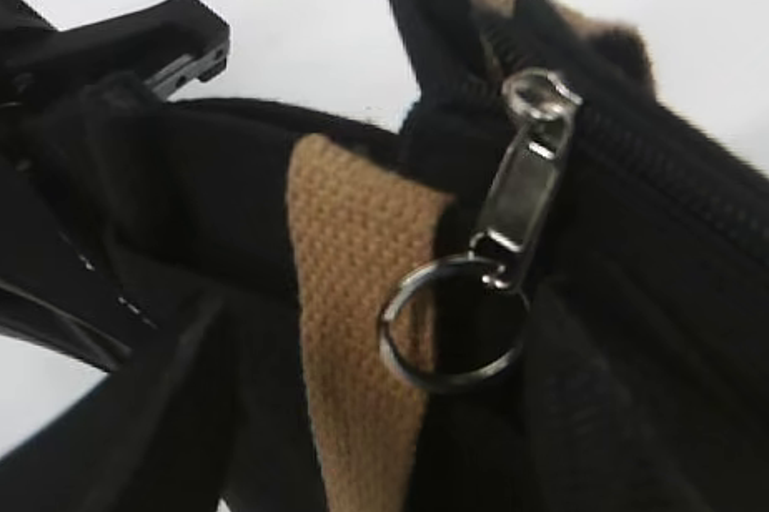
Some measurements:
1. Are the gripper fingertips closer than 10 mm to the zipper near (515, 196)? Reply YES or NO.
NO
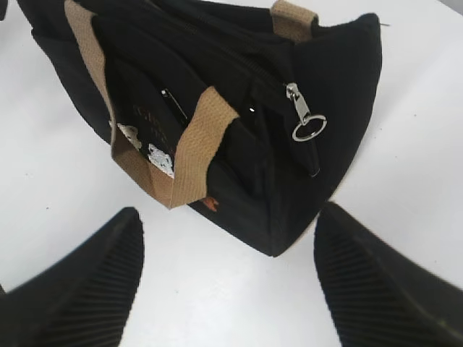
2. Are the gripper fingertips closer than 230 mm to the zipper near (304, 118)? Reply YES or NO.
YES
